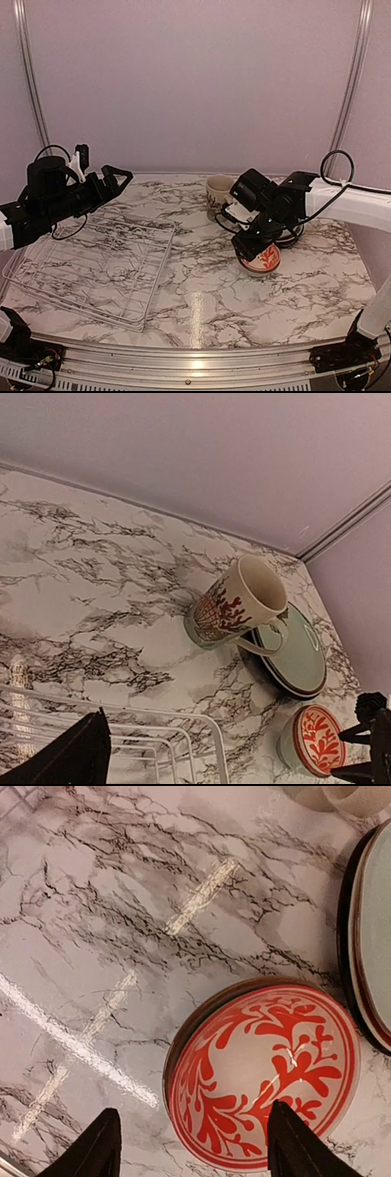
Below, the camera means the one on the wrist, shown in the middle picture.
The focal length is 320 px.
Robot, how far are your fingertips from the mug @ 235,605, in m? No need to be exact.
roughly 0.31 m
